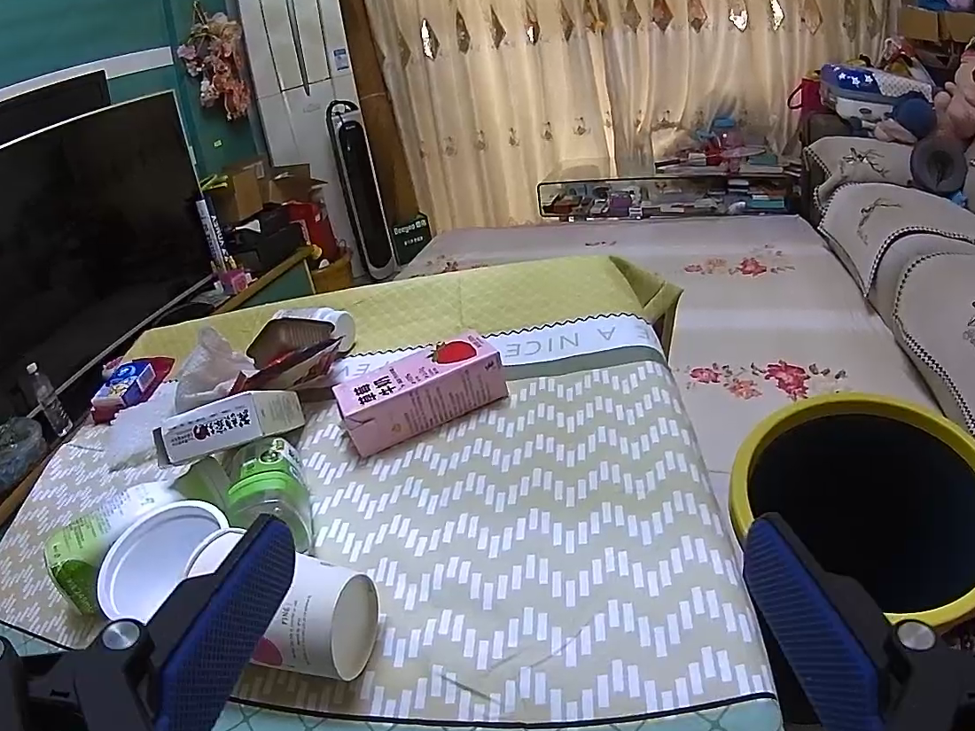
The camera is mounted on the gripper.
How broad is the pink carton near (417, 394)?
Around 57 millimetres
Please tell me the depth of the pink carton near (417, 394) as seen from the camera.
Around 377 millimetres
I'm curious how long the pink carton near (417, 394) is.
Around 121 millimetres
